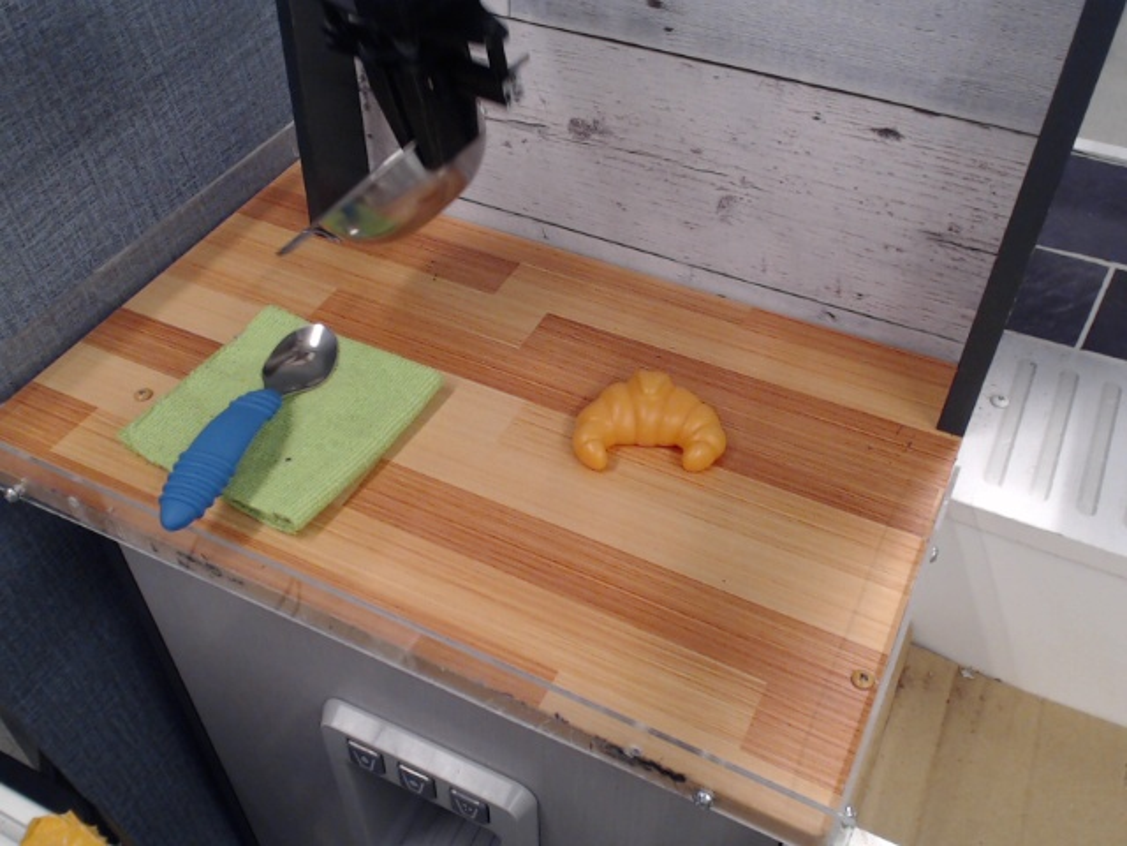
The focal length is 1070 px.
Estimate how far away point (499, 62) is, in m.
0.38
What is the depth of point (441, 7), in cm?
38.4
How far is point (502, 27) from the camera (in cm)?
36.8
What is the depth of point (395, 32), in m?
0.41
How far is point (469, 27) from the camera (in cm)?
37.2
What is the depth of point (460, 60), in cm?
39.3
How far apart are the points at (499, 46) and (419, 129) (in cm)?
7.6
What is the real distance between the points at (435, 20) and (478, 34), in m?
0.02
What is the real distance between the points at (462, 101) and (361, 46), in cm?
4.3
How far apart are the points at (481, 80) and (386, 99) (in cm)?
5.5
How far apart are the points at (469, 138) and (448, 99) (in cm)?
3.2
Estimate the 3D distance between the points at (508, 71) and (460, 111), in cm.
4.7
